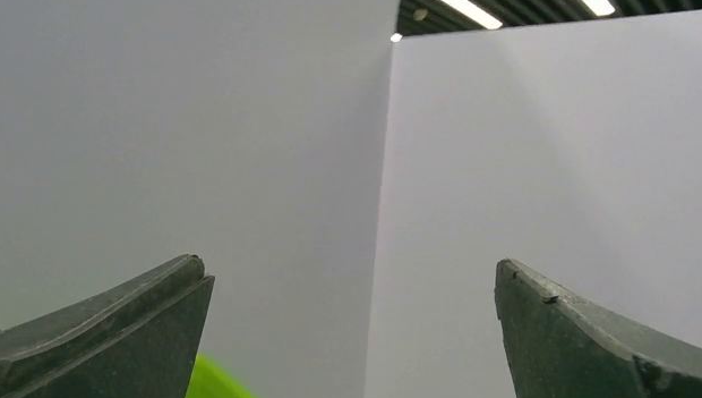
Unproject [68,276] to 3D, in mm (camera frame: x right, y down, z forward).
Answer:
(-347, 95, 606)

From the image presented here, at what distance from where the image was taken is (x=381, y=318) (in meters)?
1.016

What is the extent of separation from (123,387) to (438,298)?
2.835 feet

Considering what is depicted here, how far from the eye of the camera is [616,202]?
738 millimetres

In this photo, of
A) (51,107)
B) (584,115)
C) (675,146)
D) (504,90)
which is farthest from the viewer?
(504,90)

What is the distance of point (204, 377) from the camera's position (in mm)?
639

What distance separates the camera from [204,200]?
72.6 cm

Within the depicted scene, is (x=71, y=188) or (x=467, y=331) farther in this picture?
(x=467, y=331)

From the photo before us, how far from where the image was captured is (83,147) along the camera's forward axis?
60.2 cm

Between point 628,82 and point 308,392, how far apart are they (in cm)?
76.6

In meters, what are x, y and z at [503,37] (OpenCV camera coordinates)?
(0.272, -0.287, 0.871)

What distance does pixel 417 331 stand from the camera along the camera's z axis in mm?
953

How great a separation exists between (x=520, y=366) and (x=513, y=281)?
0.022 m

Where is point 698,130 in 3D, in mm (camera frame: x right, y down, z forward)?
(492, -96, 676)

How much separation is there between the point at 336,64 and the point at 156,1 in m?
0.337

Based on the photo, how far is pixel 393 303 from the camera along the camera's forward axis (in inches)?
39.09

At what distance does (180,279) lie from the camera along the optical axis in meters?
0.127

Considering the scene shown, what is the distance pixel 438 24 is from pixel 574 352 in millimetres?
3220

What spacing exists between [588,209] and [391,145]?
0.407 meters

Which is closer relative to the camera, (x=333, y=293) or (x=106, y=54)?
(x=106, y=54)

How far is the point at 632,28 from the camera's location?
0.737m

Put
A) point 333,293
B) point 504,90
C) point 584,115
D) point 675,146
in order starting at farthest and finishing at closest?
point 333,293 → point 504,90 → point 584,115 → point 675,146

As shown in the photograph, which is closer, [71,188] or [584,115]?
[71,188]
